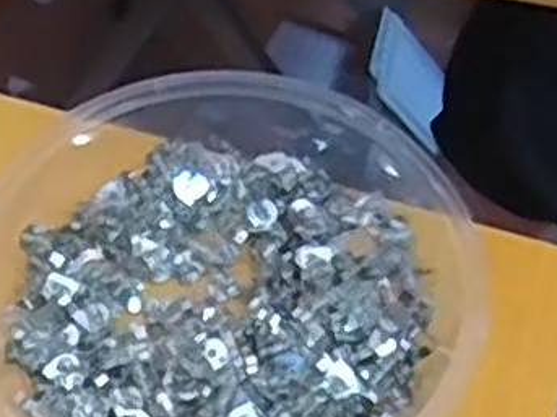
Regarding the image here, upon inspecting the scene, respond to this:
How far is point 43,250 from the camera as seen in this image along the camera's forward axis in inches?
15.24

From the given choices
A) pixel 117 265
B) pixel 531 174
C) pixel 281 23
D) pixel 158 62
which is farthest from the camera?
pixel 281 23

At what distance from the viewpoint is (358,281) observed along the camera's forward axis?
1.210ft

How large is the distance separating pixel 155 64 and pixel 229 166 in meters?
0.500

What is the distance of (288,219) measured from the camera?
1.322 ft

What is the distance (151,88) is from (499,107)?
272 millimetres

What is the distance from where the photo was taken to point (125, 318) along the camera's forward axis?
0.386 metres

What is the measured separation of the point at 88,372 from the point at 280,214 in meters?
0.100

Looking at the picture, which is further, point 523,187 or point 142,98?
point 523,187

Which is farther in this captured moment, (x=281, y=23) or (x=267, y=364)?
(x=281, y=23)

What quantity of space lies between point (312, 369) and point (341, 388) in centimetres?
1.2

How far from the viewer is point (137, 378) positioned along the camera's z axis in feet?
1.171

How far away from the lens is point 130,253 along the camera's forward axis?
39.9 centimetres

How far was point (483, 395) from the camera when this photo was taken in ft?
1.218

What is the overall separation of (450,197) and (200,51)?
52.5 cm

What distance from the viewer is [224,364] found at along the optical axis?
360 mm

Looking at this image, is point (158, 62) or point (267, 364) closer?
point (267, 364)

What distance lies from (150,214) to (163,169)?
0.79 inches

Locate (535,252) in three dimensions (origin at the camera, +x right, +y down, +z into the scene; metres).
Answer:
(0.105, 0.018, 0.409)

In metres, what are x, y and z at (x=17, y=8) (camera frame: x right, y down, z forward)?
(-0.322, -0.246, 1.210)

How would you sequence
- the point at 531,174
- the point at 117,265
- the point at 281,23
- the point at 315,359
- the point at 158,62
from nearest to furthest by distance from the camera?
the point at 315,359, the point at 117,265, the point at 531,174, the point at 158,62, the point at 281,23

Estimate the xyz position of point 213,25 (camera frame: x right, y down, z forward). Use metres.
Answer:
(-0.056, -0.158, 0.848)

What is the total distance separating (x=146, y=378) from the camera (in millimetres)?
359
